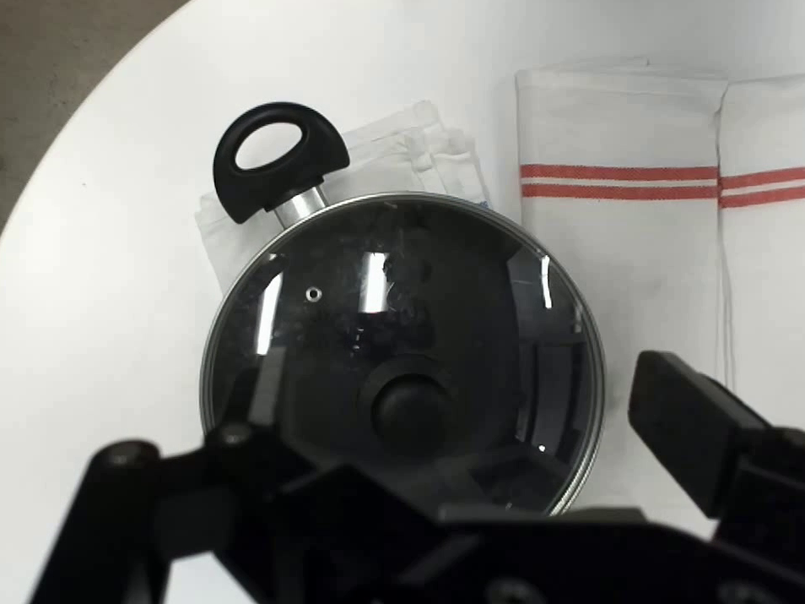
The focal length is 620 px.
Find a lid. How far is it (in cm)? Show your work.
Location: (405, 323)
Edges: (239, 278), (600, 413)
Apparent span = sqrt((600 - 239)^2 + (413 - 278)^2) = 385 px
Real span ≈ 23.1 cm
Distance = focal length * real span / apparent span = 620 * 23.1 / 385 = 37.2 cm
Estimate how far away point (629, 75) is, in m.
0.47
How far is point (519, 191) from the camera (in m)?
0.48
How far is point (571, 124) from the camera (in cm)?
46.8
